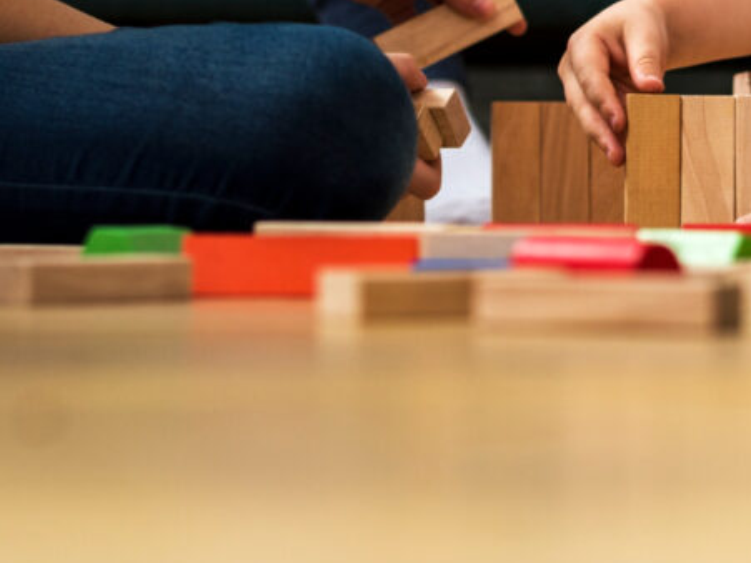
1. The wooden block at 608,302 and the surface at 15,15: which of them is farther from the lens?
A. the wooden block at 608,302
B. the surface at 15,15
B
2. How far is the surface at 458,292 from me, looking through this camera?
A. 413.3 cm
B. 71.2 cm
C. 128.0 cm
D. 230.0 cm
B
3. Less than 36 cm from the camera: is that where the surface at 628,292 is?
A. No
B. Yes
A
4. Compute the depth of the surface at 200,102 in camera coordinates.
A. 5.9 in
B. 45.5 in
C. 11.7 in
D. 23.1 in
B
